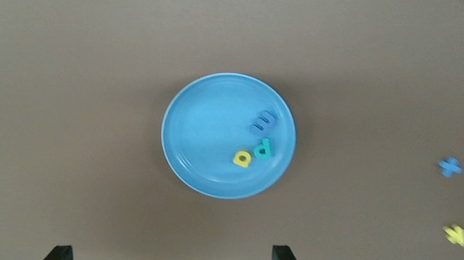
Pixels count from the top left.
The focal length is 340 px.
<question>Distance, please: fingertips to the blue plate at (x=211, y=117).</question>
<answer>It's 36 centimeters.</answer>
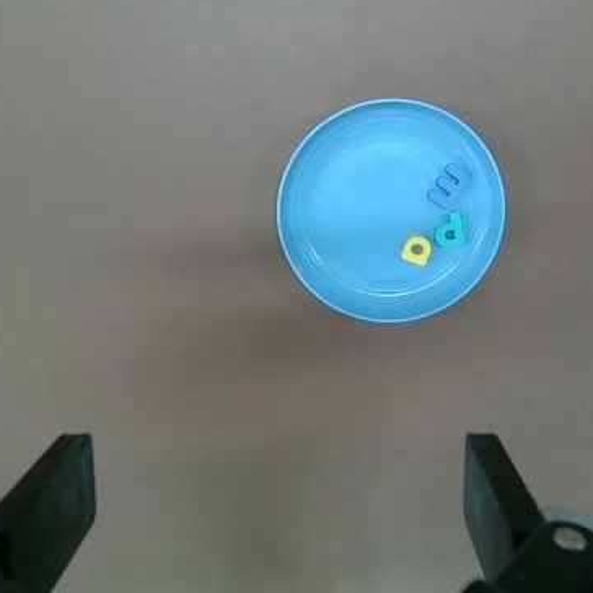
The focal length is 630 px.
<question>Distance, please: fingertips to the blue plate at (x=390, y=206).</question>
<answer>It's 41 centimeters.</answer>
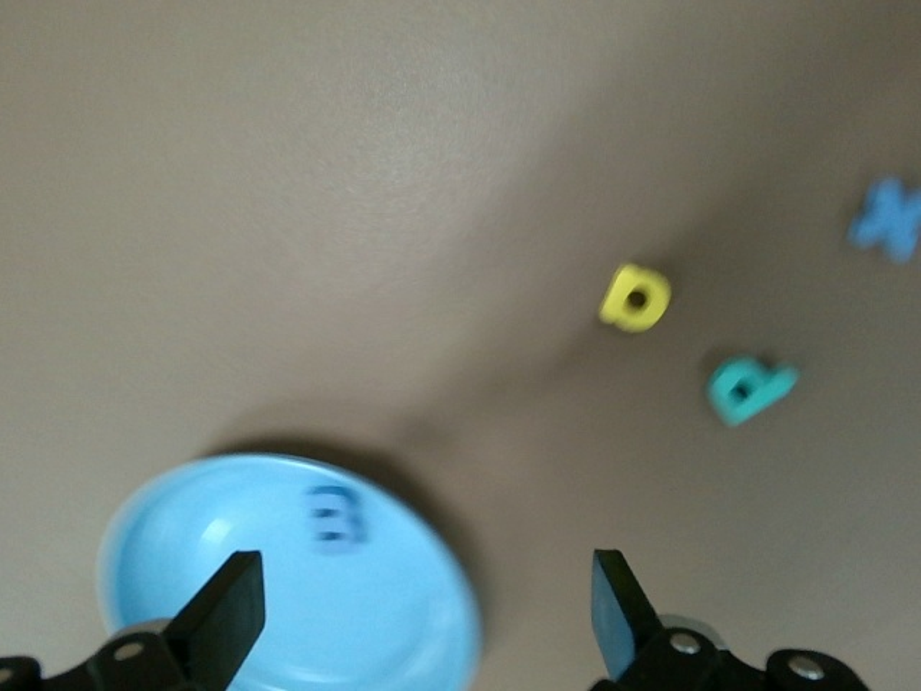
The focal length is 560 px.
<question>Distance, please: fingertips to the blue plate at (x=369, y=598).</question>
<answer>It's 16 centimeters.</answer>
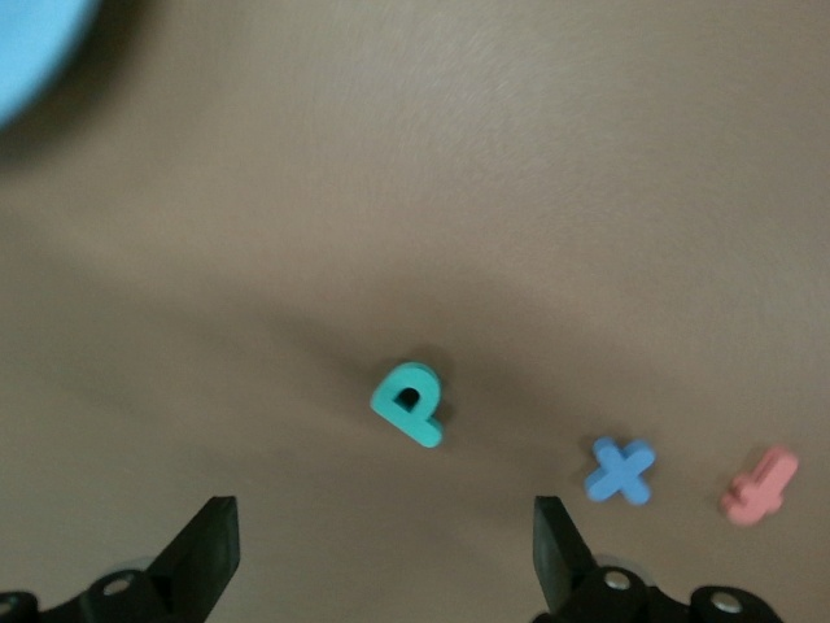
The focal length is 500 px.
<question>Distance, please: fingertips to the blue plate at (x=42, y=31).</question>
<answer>It's 18 centimeters.</answer>
